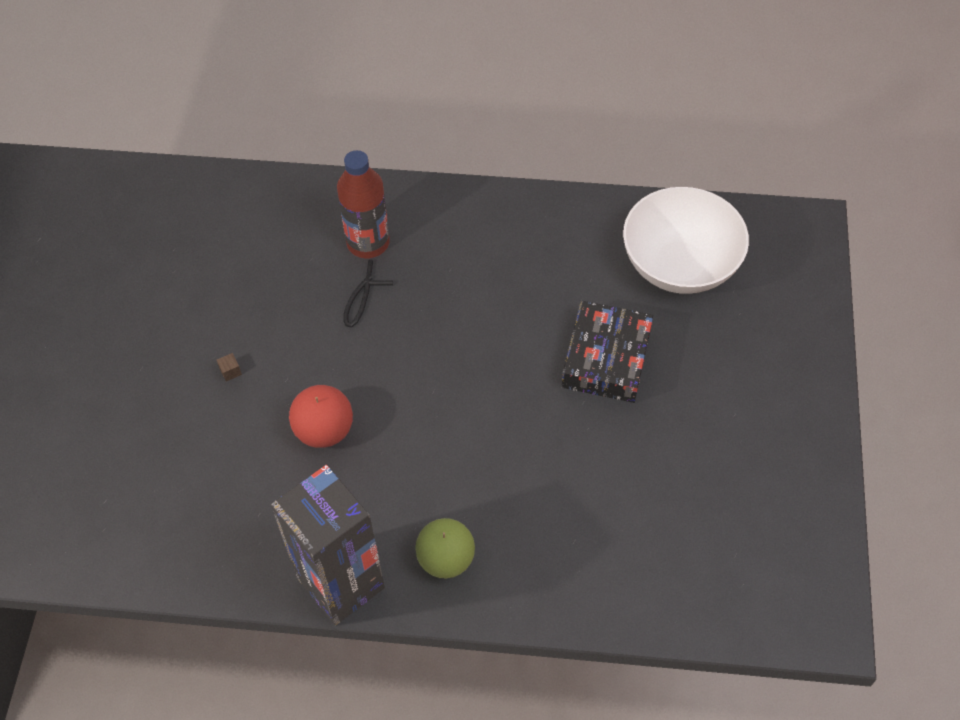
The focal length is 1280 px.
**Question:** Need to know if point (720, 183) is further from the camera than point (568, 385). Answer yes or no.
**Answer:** yes

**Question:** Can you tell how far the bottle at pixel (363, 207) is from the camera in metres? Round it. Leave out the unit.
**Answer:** 1.6

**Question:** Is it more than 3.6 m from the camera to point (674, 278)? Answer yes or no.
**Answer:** no

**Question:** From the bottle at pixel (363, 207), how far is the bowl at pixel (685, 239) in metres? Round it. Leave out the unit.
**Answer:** 0.4

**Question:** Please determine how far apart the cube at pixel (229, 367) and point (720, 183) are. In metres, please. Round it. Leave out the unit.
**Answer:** 1.5

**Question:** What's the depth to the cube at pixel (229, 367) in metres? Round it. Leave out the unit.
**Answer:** 1.6

